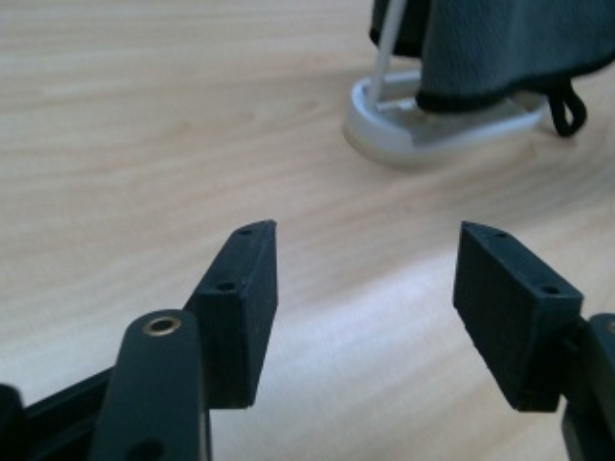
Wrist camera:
1. what is distance of the surface at <412, 440> to the camera
A rough figure will do.
Measured from the camera, the surface at <412, 440> is 154 mm away.
2. Estimate depth: the surface at <481, 73>. A rough figure will do.
The z-distance from the camera to the surface at <481, 73> is 195 mm.
3. Compute the norm of the vector from the surface at <306, 404> to the surface at <612, 221>. A rough figure will do.
distance from the surface at <306, 404> to the surface at <612, 221> is roughly 230 mm
